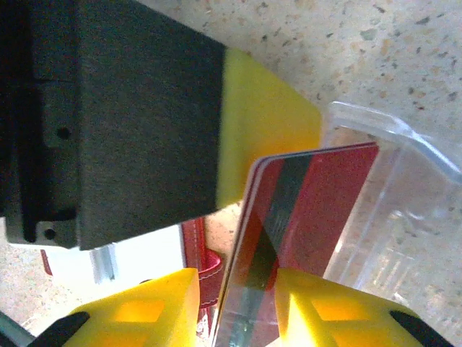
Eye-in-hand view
Relative to the end effector, the reddish credit card @ (300, 194) falls on the right.
